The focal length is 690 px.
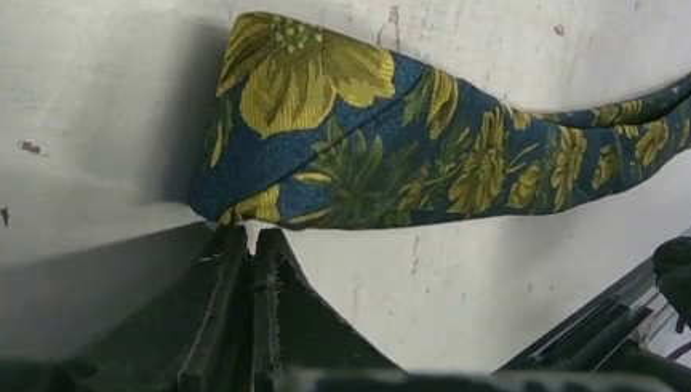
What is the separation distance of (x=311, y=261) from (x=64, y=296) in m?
0.074

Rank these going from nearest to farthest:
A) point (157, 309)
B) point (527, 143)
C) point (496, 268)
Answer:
point (157, 309) → point (527, 143) → point (496, 268)

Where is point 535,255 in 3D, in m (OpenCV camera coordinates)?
(0.087, 0.027, 0.333)

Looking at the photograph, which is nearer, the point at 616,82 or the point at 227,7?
the point at 227,7

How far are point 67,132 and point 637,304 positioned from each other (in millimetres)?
526

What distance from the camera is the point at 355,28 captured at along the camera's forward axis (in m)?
0.168

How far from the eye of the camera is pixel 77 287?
0.122m

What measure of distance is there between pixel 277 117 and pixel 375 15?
0.212 feet

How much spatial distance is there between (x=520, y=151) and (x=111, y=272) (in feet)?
0.497

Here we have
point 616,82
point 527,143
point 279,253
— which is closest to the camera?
point 279,253

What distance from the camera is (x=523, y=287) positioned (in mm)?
332

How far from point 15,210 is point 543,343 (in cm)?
33.1

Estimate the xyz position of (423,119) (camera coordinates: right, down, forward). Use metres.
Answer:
(0.017, -0.017, 0.157)

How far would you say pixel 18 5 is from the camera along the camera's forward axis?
9.7 centimetres

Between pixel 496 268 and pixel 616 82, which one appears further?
pixel 616 82

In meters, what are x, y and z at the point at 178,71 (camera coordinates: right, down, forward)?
(-0.031, -0.023, 0.126)

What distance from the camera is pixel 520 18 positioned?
245 mm

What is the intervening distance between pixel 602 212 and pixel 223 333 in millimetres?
357

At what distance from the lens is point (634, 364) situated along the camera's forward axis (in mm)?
509

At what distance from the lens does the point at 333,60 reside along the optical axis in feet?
0.419

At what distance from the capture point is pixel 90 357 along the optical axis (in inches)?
3.01

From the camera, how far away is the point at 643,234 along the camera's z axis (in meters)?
0.529

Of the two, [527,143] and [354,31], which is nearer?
[354,31]
